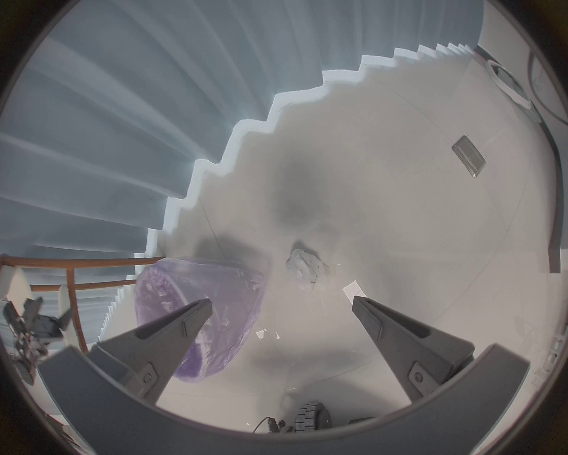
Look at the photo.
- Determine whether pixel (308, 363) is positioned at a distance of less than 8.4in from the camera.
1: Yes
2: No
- 2: No
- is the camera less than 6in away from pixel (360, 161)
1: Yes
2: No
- 2: No
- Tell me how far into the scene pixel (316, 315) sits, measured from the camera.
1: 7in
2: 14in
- 2: 14in
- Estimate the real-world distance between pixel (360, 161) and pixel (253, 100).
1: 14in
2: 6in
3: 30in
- 1: 14in
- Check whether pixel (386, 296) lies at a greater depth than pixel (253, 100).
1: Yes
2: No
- 2: No
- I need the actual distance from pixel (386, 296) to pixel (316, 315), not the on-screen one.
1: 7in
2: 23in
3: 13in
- 1: 7in
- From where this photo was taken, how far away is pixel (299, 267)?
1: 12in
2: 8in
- 1: 12in
